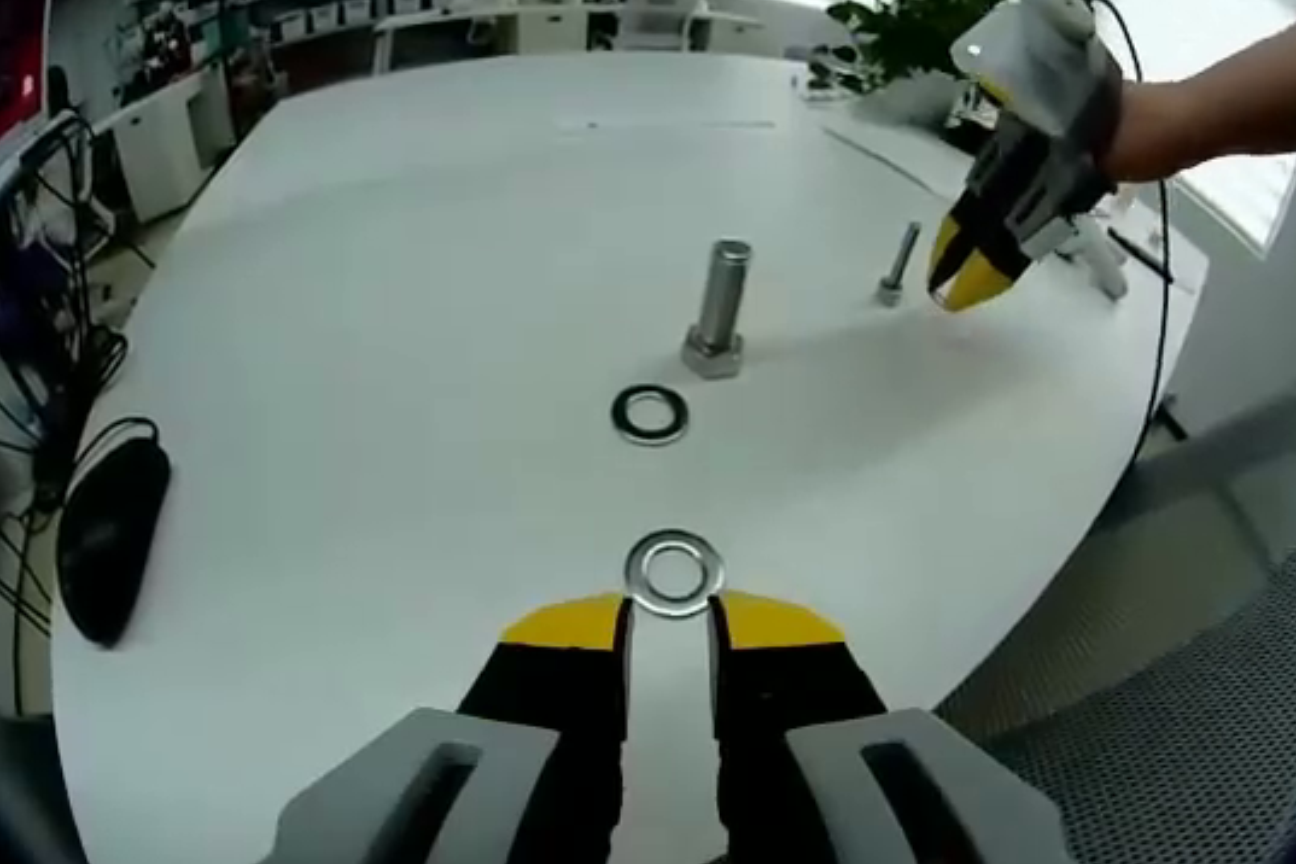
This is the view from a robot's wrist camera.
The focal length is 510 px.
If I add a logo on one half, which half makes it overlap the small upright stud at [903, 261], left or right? right
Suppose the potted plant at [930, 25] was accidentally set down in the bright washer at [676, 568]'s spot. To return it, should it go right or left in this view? right
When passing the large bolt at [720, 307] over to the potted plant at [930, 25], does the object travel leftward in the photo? no
